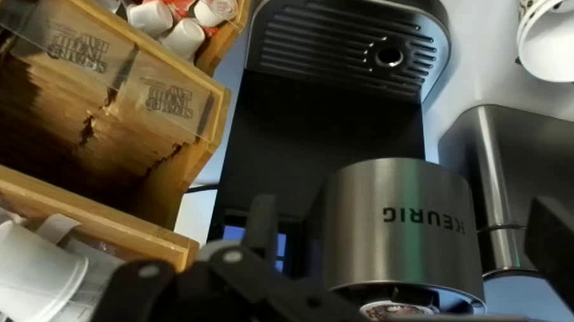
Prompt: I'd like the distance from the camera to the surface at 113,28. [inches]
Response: That's 13.2 in.

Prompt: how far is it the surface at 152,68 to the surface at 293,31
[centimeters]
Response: About 15.2 cm.

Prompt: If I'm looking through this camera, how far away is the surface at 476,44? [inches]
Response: I'd say 18.9 in.

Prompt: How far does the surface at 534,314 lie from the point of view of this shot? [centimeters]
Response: It's 51.8 cm away.

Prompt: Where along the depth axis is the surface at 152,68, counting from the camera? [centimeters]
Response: It's about 35.0 cm away.

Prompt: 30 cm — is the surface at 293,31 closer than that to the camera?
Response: No

